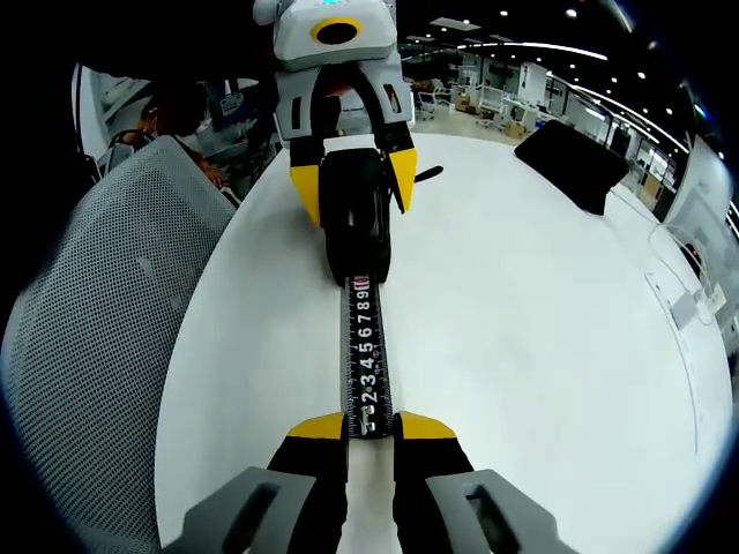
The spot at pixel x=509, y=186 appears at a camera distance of 10.9 inches.
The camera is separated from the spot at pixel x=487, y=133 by 104.5 inches.
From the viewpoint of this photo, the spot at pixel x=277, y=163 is 14.6 inches away.
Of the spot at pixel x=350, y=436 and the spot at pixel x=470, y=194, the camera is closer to the spot at pixel x=350, y=436.
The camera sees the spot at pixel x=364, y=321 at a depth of 5.9 inches.
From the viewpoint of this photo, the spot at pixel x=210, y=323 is 6.5 inches away.
